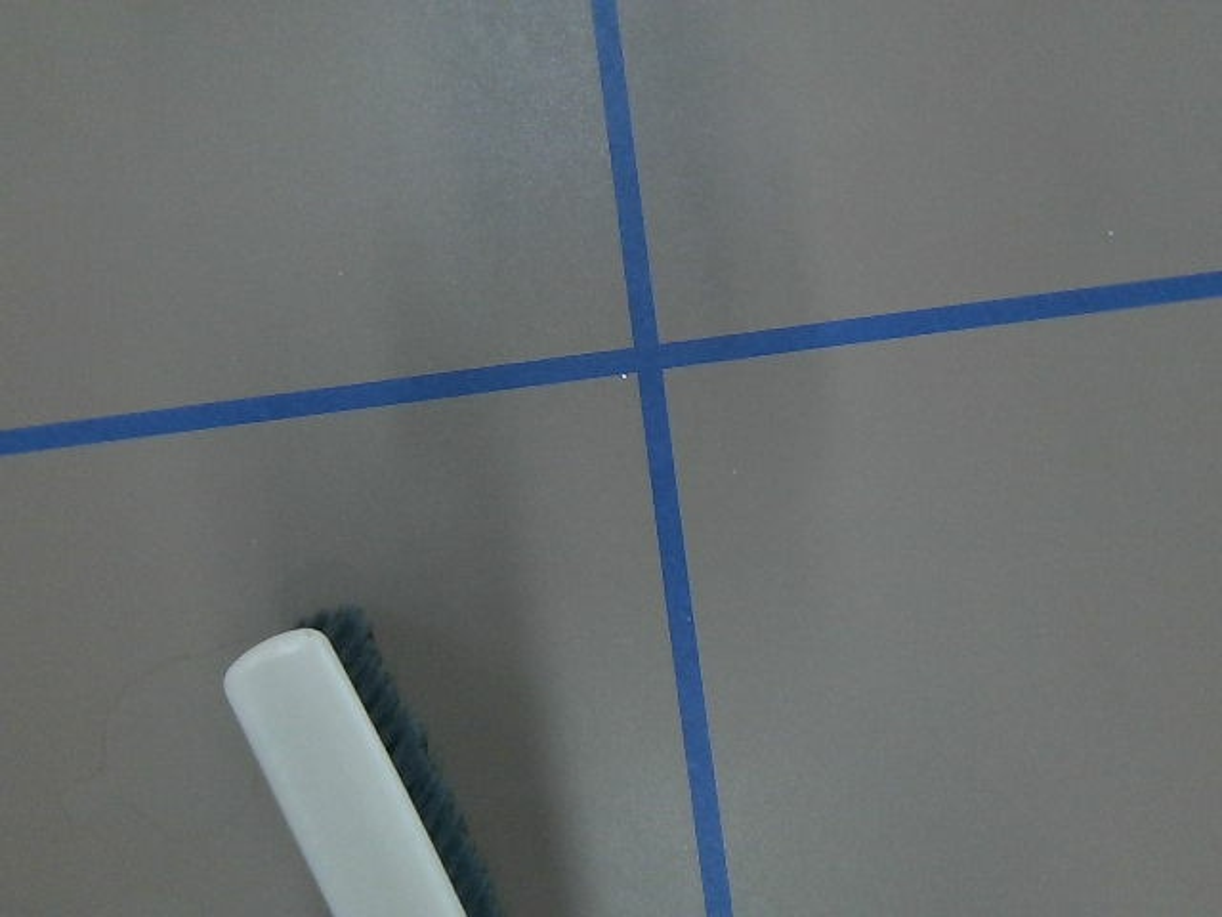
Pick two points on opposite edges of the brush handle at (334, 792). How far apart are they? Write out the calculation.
Real size ≈ 3.8 cm
Edges: (286, 817), (392, 764)
Size in pixels = √((392 − 286)² + (817 − 764)²) = 119 px
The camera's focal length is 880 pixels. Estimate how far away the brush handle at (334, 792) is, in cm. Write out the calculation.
Distance from the camera = focal length × real size ÷ size in pixels = 880 × 3.8 ÷ 119 = 28.1 cm
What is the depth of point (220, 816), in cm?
33.8
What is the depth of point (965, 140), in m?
0.344
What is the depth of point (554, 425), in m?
0.342
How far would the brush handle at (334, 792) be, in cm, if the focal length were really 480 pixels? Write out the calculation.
Distance from the camera = focal length × real size ÷ size in pixels = 480 × 3.8 ÷ 119 = 15.3 cm
